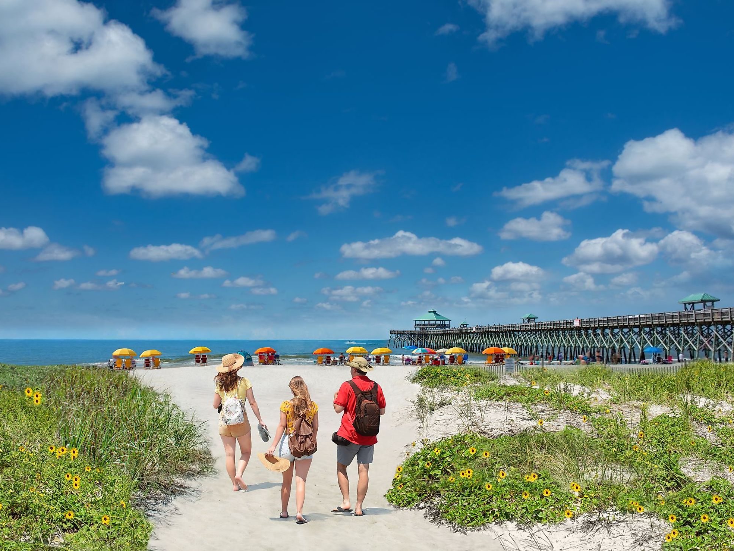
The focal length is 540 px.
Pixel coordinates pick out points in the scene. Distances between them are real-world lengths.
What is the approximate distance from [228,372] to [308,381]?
57.0 feet

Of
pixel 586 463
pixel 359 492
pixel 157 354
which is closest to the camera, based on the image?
pixel 359 492

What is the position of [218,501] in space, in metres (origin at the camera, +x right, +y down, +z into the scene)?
(-1.90, 2.89, 6.84)

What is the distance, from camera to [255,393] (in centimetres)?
1866

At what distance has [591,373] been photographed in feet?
51.8

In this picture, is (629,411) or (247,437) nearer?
(247,437)

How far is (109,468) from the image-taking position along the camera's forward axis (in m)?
6.33

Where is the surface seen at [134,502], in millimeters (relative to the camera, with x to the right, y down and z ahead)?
(-2723, 2661, 6246)

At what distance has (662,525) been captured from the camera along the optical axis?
5.71 metres

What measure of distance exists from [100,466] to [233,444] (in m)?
1.64

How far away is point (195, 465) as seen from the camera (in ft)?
26.0

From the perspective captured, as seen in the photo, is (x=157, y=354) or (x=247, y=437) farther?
(x=157, y=354)

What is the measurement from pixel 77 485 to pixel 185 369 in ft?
74.2

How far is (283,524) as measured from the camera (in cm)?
610

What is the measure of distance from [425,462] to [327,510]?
1538 mm

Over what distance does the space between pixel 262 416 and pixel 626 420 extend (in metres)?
8.43

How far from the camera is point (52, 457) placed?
229 inches

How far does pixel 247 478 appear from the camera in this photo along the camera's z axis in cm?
795

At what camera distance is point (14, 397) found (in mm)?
8297

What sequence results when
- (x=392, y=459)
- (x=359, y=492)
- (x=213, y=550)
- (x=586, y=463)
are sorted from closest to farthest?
(x=213, y=550) → (x=359, y=492) → (x=586, y=463) → (x=392, y=459)

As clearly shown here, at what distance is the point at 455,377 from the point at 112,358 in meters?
25.7

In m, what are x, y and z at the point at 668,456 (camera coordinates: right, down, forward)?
(4.20, 2.53, 7.62)

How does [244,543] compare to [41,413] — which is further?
[41,413]
